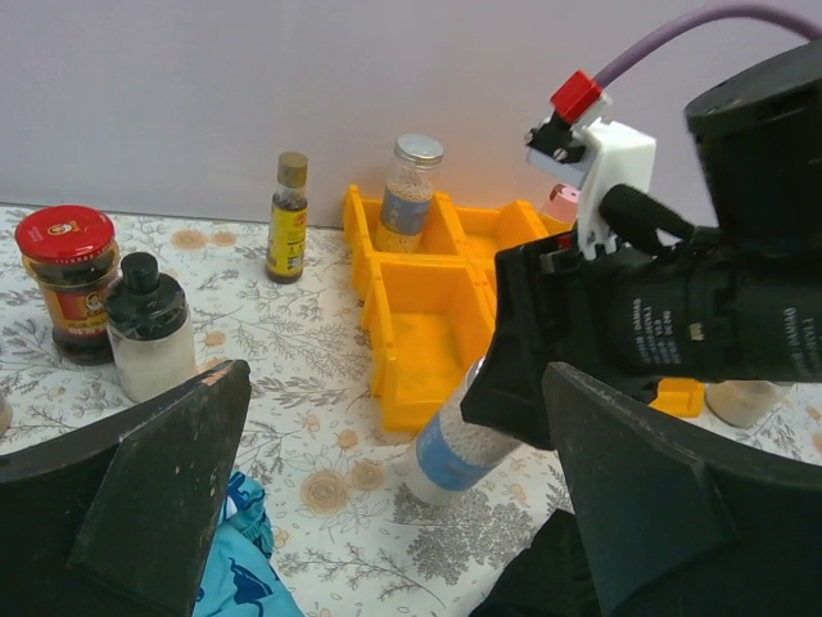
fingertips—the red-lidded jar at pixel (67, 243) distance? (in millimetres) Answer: roughly 346 millimeters
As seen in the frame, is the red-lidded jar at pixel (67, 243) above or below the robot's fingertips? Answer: above
